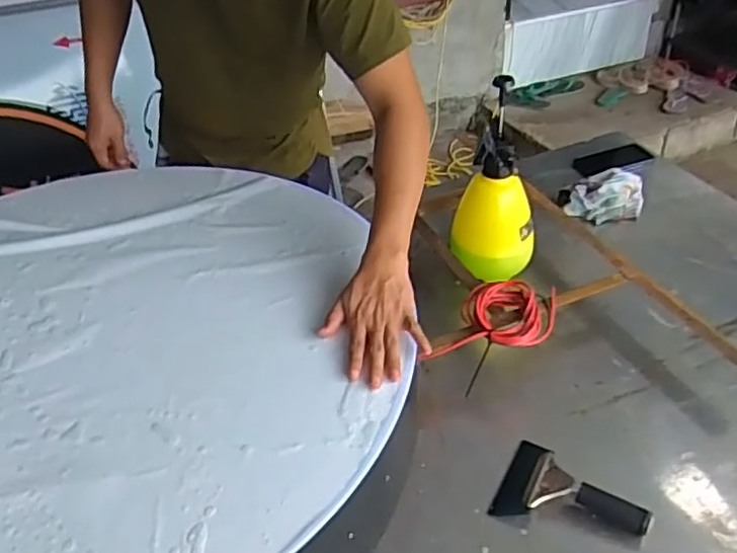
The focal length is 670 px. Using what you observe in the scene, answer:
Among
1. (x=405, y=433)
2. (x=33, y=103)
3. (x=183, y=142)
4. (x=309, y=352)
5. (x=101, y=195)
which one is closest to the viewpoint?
(x=309, y=352)

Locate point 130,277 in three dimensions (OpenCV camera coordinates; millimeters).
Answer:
(-356, 1, 1001)

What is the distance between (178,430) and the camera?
0.762 meters

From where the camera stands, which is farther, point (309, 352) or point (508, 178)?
point (508, 178)

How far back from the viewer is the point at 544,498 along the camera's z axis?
82.0 cm

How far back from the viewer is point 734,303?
3.783 ft

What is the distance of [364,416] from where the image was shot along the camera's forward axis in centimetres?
75.9

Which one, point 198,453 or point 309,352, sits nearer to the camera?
point 198,453

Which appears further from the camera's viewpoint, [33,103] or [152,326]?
[33,103]

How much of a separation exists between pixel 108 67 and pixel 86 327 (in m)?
0.582

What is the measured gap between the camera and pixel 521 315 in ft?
3.272

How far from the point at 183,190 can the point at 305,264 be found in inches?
13.29

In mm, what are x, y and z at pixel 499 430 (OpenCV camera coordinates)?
(183, 215, 934)

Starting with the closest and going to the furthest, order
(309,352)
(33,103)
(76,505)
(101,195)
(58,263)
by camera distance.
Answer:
(76,505) < (309,352) < (58,263) < (101,195) < (33,103)

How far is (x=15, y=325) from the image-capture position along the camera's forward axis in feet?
3.022

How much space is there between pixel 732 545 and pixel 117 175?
1111mm

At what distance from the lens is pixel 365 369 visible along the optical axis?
2.655ft

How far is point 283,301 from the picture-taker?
0.921 m

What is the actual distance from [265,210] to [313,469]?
53.7 cm

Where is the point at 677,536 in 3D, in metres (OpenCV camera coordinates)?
(0.357, 0.300, 0.775)

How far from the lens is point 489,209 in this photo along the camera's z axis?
3.626 ft

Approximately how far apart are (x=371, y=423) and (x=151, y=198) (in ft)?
2.103

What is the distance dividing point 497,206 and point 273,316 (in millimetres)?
428
